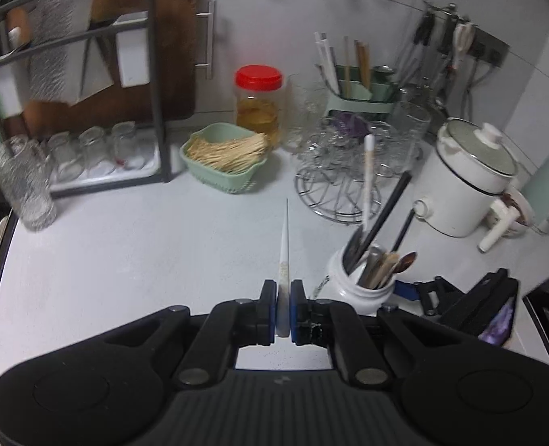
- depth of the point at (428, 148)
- around 73.6 centimetres
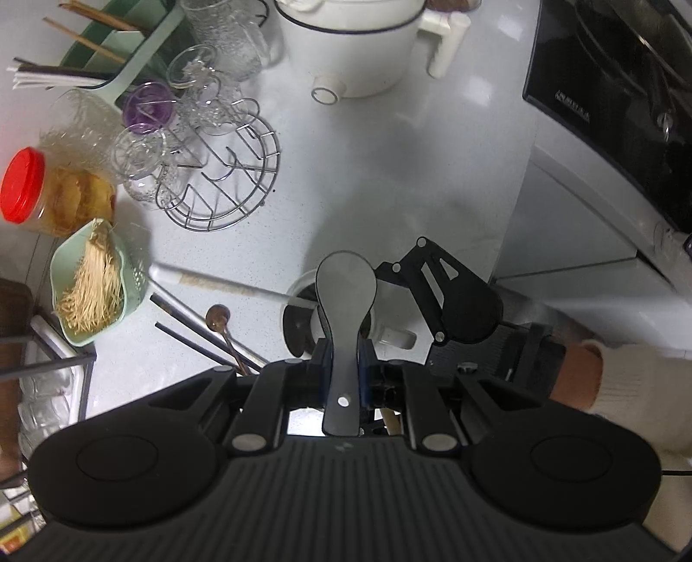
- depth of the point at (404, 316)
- around 35.1 centimetres
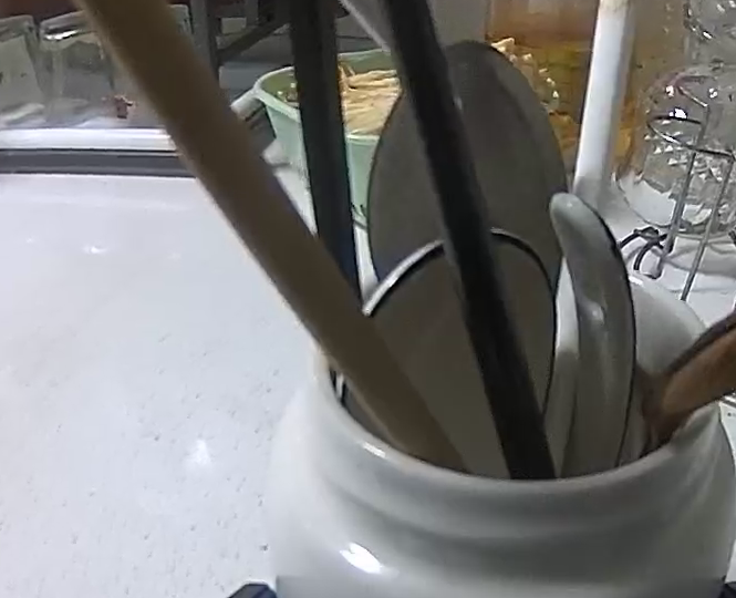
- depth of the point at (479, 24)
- around 56.5 centimetres
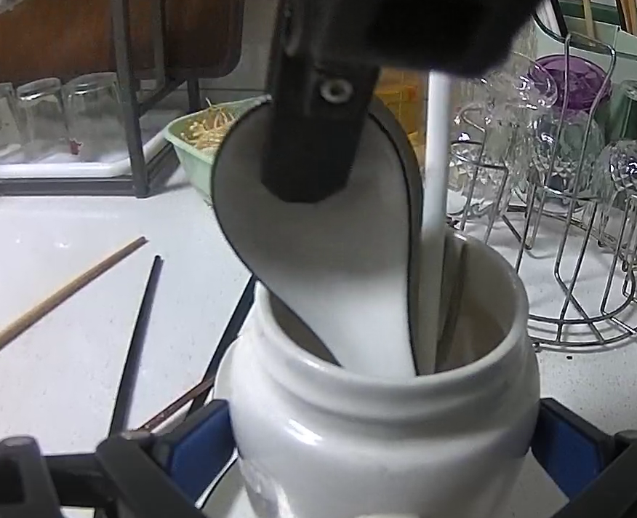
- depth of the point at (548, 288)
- around 32.6 centimetres
